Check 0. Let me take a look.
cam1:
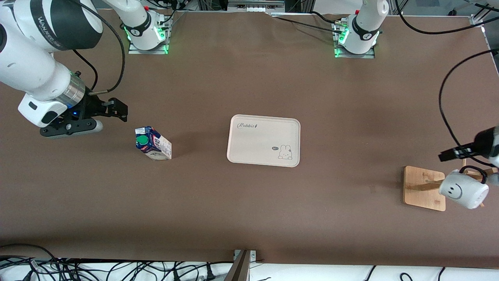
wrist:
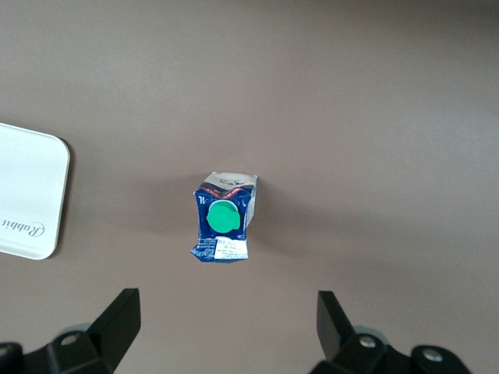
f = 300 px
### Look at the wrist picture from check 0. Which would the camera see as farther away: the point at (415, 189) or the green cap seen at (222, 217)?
point at (415, 189)

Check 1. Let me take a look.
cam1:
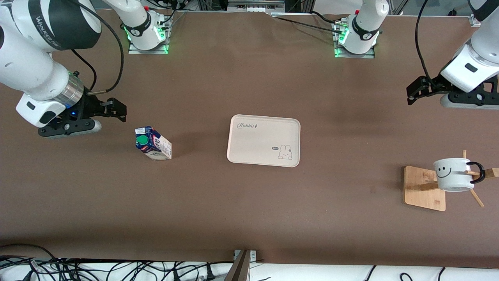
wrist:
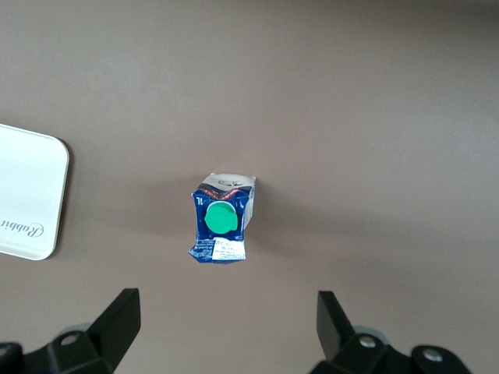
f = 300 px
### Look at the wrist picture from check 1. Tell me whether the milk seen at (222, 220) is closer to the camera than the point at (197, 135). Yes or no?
yes

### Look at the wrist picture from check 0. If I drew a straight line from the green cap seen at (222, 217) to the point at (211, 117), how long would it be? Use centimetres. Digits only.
24.0

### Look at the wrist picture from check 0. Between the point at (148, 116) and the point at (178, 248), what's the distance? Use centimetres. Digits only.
22.8

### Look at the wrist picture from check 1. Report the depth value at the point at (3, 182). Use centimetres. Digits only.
51.3

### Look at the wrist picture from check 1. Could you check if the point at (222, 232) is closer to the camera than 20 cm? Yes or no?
no

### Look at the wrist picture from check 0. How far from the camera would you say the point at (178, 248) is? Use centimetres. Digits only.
52.4

